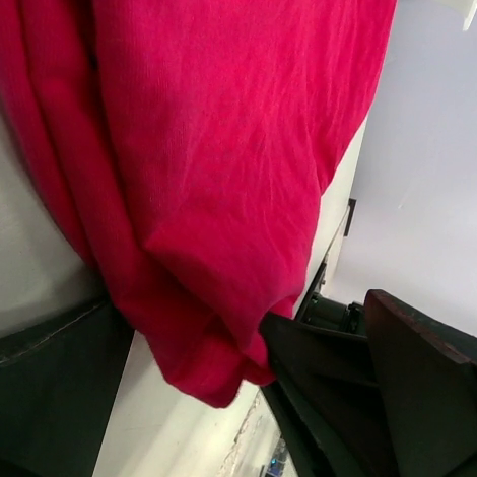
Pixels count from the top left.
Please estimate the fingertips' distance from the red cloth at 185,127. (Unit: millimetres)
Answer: 67 mm.
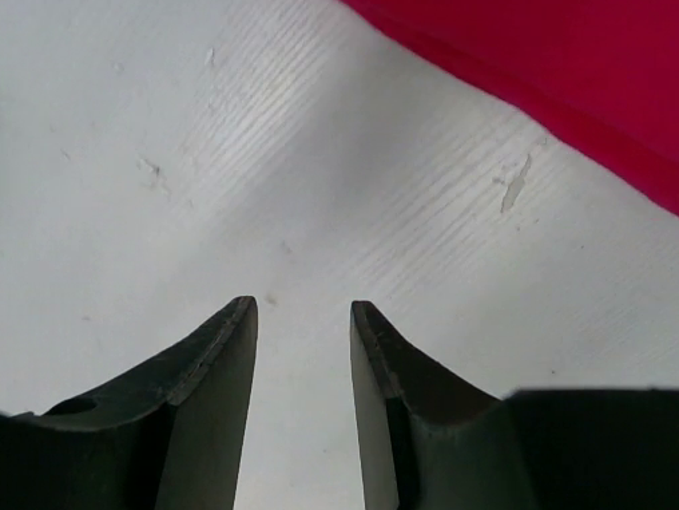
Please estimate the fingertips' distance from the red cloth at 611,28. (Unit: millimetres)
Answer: 154 mm.
